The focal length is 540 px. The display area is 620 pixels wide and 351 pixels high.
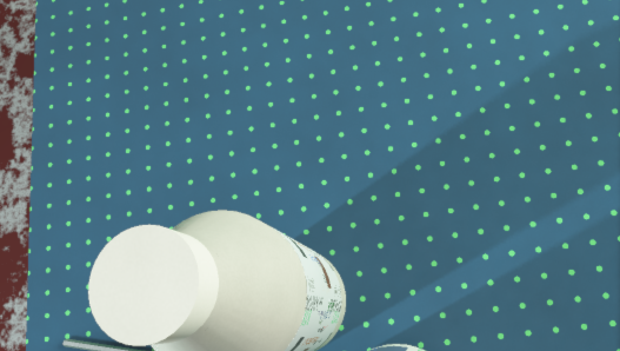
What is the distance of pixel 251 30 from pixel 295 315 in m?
0.209

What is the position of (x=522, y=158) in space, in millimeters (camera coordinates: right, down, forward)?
(112, -9, 279)

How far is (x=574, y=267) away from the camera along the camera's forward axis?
26.1cm

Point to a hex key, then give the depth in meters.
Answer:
[112, 350], 0.297 meters

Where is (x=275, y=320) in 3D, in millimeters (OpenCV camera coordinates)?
(-11, 46, 169)

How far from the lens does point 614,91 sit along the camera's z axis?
0.912 ft

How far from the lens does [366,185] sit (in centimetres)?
29.4

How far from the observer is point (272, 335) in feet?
0.556

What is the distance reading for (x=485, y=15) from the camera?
30.4 cm

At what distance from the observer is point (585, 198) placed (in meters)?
0.268

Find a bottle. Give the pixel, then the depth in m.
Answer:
[234, 293], 0.155 m

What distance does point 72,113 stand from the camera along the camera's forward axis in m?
0.346

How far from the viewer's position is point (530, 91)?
0.288 meters
